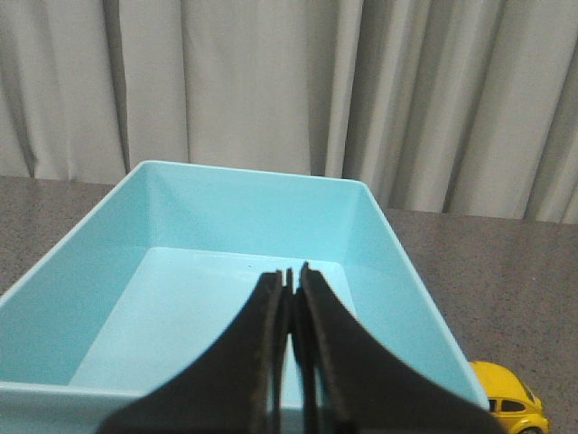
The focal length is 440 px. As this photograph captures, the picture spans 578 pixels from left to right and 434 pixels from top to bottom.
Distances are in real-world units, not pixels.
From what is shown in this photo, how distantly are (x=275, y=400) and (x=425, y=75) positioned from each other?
663 millimetres

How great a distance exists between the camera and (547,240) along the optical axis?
0.657 m

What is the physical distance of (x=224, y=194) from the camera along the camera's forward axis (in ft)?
1.584

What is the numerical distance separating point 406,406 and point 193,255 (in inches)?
17.83

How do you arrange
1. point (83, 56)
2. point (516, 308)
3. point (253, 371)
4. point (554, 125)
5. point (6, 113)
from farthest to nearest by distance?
point (554, 125)
point (6, 113)
point (83, 56)
point (516, 308)
point (253, 371)

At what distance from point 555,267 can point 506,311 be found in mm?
168

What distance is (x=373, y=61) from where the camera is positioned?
649 millimetres

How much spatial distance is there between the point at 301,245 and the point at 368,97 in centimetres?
28.3

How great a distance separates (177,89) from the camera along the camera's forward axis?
0.621m

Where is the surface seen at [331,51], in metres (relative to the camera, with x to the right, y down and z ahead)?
(0.061, -0.209, 0.639)

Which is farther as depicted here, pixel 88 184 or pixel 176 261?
pixel 88 184

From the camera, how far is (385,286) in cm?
35.8

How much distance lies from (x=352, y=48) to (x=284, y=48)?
0.313 ft

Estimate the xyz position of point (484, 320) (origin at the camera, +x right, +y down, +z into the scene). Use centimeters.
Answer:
(19.4, 12.3, 44.5)

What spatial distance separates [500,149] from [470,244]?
17.5 centimetres

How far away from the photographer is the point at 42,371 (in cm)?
26.6

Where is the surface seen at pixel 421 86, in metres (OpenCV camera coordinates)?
(0.200, -0.168, 0.677)

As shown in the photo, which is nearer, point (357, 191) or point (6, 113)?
point (357, 191)

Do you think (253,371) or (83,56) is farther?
(83,56)

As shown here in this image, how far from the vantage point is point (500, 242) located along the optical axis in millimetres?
631

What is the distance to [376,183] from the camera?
2.329 ft

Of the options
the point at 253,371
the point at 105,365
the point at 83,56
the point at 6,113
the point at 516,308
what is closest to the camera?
the point at 253,371

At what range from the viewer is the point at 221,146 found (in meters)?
0.675
